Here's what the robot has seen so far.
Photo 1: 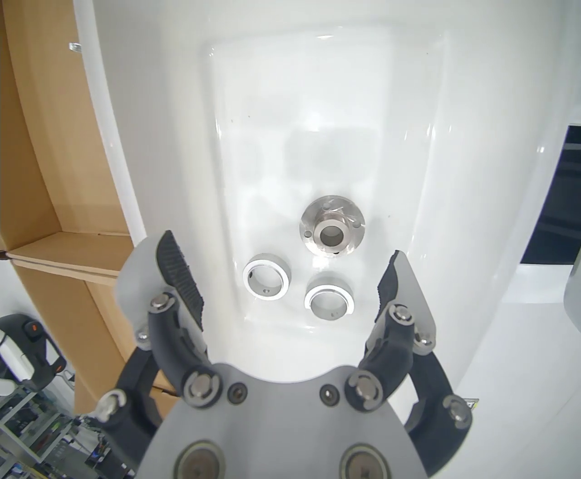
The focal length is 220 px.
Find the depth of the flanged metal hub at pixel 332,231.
7.0 inches.
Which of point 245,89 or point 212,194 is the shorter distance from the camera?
That's point 245,89.
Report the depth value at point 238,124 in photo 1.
The depth is 7.0 inches.
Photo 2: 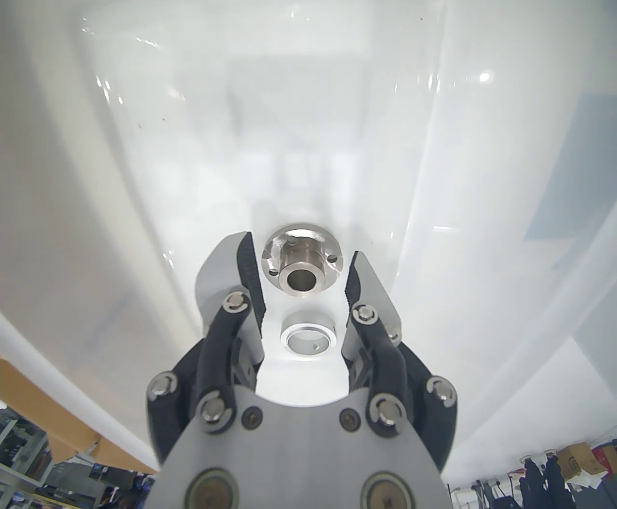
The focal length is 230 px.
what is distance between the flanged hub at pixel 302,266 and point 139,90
Close to 5.0 inches.
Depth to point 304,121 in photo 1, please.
Somewhere near 6.6 inches.
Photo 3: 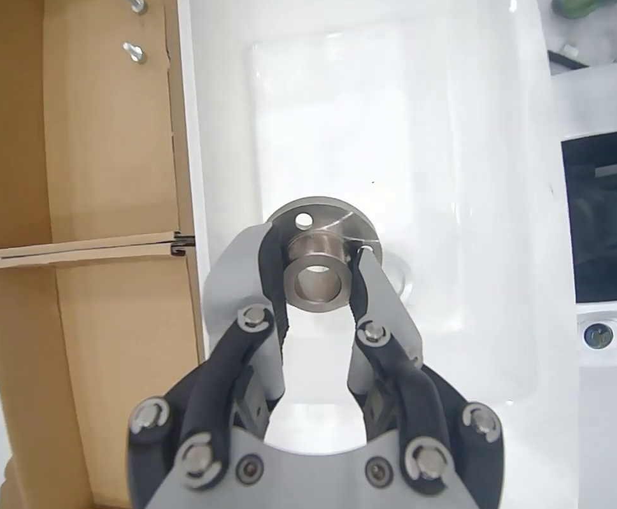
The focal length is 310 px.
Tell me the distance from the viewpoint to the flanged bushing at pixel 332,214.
It's 4.9 inches away.
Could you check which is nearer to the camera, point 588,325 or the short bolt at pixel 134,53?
The short bolt at pixel 134,53, I think.
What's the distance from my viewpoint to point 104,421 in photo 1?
It's 2.3 inches away.
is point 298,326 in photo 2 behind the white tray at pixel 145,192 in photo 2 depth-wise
yep
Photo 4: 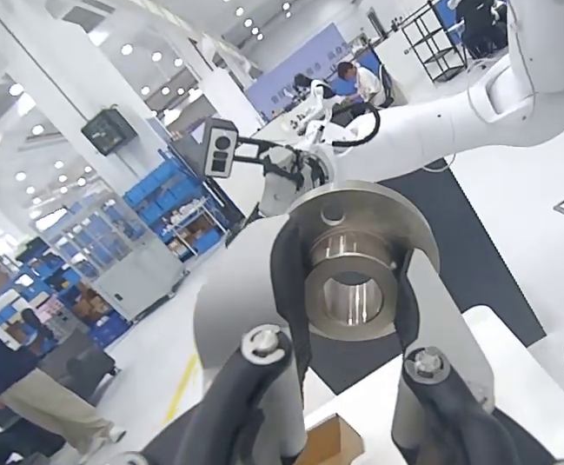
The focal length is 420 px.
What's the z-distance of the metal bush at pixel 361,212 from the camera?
Roughly 5.2 inches from the viewpoint.
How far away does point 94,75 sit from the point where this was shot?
I'd estimate 170.0 inches.
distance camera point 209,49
Maybe 273.6 inches.
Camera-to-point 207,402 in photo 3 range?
Depth: 2.7 inches.
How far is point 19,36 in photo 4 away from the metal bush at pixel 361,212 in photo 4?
Somewhere around 188.3 inches.
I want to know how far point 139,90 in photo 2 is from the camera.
It's about 4.4 inches away.
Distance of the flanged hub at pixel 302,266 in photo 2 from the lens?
About 5.5 inches from the camera.
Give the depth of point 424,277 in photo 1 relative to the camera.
Estimated at 7.8 inches.
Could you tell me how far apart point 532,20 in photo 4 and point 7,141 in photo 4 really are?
approx 292.2 inches
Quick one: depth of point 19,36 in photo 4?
Estimated at 156.2 inches.
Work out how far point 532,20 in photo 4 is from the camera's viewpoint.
It's 15.8 inches away.
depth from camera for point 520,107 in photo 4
20.2 inches from the camera.
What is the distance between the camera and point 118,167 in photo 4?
Estimated at 195.4 inches.
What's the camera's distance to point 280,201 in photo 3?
It's about 11.1 inches away.
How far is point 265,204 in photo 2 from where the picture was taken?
About 5.7 inches from the camera.
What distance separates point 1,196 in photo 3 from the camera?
Maybe 11.5 inches.
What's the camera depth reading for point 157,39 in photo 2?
I'd say 3.9 inches.
